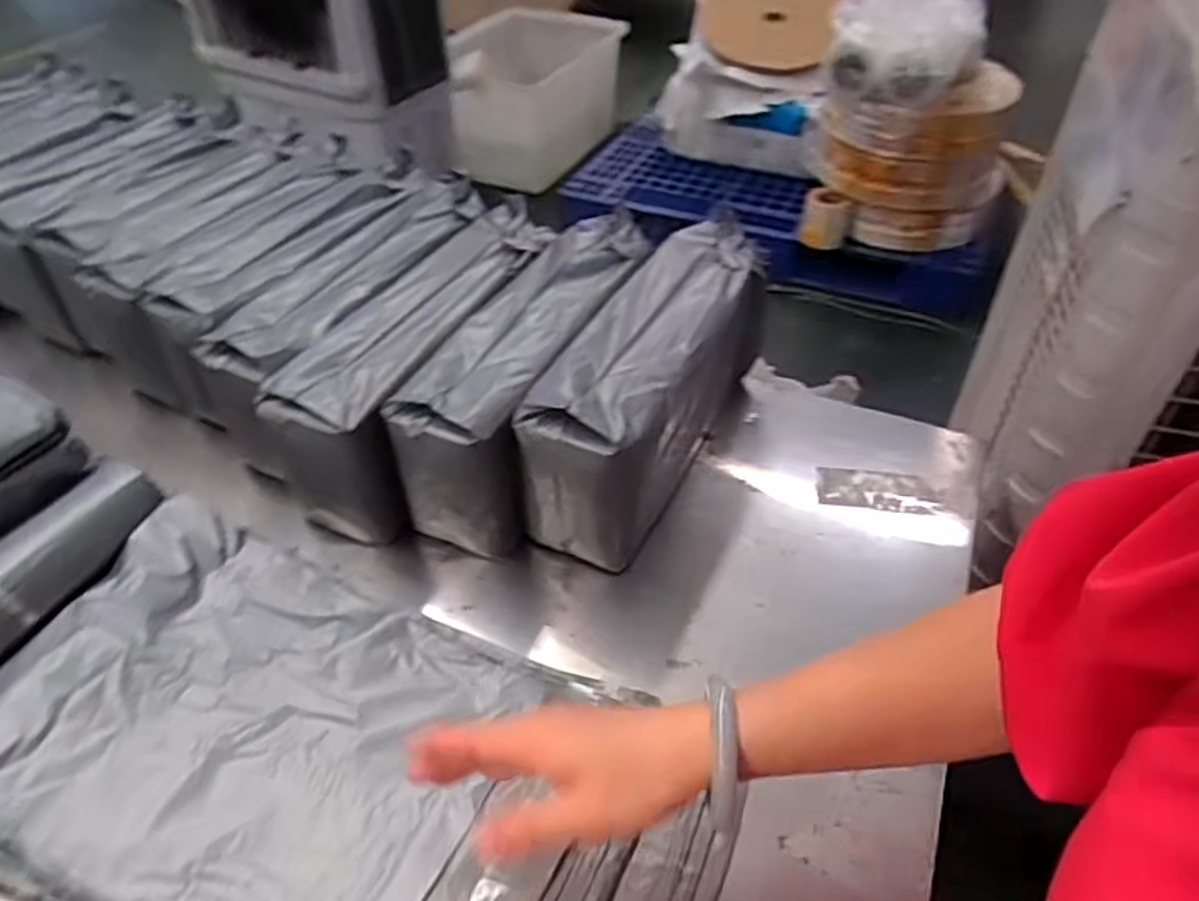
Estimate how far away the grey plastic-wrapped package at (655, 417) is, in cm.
67.5
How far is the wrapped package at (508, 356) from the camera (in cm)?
68.3
